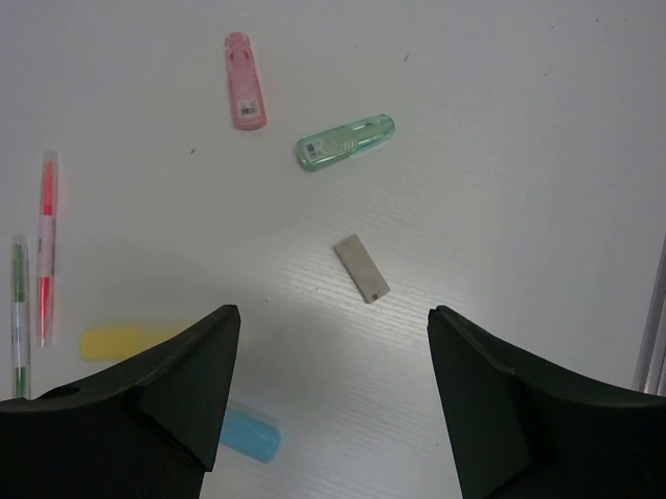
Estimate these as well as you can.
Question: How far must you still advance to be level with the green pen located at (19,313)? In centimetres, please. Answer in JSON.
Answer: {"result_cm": 8.8}

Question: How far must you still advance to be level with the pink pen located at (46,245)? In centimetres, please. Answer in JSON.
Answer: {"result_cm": 13.2}

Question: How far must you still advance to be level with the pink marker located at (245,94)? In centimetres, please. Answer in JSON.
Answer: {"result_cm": 23.8}

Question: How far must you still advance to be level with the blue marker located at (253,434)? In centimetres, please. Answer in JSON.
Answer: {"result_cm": 1.6}

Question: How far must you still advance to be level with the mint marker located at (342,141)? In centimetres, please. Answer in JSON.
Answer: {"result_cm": 20.9}

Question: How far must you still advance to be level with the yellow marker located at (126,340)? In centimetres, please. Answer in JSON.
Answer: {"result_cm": 7.1}

